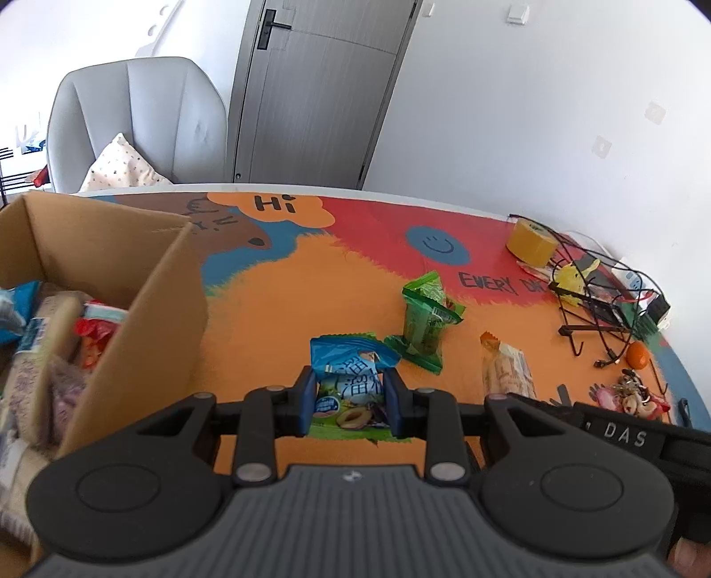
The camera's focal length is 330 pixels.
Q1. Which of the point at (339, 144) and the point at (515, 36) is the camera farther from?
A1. the point at (339, 144)

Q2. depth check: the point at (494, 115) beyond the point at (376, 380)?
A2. yes

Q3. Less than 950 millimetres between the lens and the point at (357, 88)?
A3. no

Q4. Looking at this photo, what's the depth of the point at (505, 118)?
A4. 926 millimetres

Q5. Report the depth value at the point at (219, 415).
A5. 90 millimetres

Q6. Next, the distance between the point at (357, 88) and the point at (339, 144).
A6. 362 millimetres

